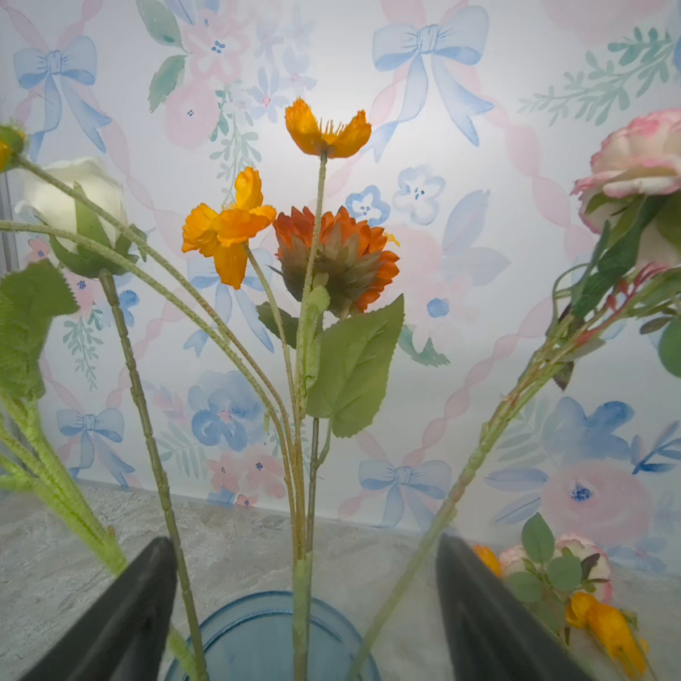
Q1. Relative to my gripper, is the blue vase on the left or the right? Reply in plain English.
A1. Relative to my fingers, the blue vase is on my left.

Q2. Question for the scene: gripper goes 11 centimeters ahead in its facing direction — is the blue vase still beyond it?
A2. Nope.

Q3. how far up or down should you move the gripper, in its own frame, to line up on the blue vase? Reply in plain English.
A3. In the end effector's frame, the blue vase's up/down displacement from the approach line is 14.3 centimeters down.

